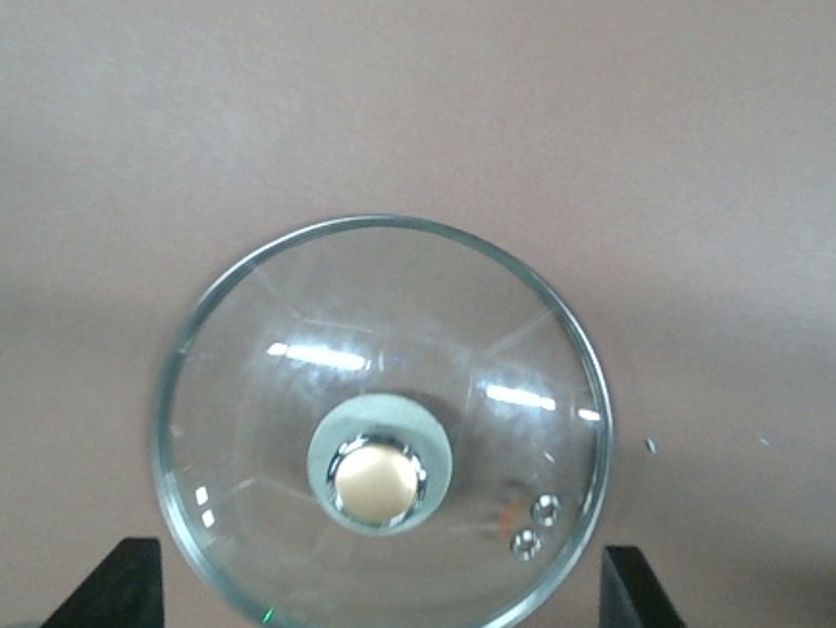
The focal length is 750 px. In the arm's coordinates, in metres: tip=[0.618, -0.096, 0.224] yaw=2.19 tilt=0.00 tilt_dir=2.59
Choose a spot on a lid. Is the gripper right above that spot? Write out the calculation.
Lid: pixel (386, 355)
Going straight down, the gripper lands at: (409, 383)
Error right in the image ≈ -0.012 m
Error up in the image ≈ 0.016 m
Image right, in the arm's axes = (cos(yaw), sin(yaw)) = (cos(2.19), sin(2.19)) = (-0.580, 0.814)
Image up, in the arm's axes = (-sin(yaw), cos(yaw)) = (-0.814, -0.580)
Move = error right * image right + error up * image up = -0.012 * (-0.580, 0.814) + 0.016 * (-0.814, -0.580) = (-0.006, -0.019) m
Target = tip + move = (0.618, -0.096) + (-0.006, -0.019) = (0.612, -0.115) m
Distance to move = sqrt((-0.006)^2 + (-0.019)^2) = 0.01992 m
Lined up (within 0.02 m)? 0.01992 < 0.02, so yes
